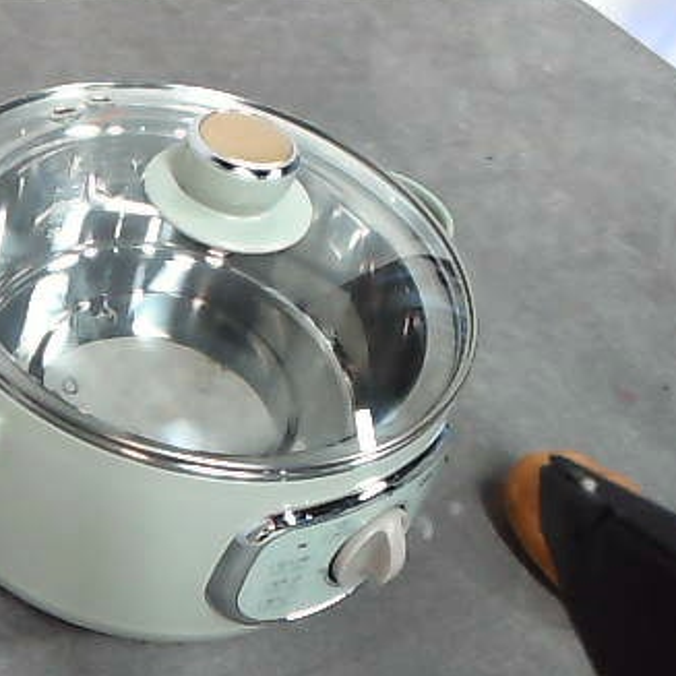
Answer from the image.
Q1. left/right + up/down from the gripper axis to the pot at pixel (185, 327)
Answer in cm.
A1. 2.3 to the left, 12.3 down

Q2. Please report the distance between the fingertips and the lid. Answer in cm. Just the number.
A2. 37.7

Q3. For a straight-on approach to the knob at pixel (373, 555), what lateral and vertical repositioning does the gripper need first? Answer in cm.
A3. 5.8 to the right, 14.9 down

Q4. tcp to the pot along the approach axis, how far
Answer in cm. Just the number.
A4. 36.9

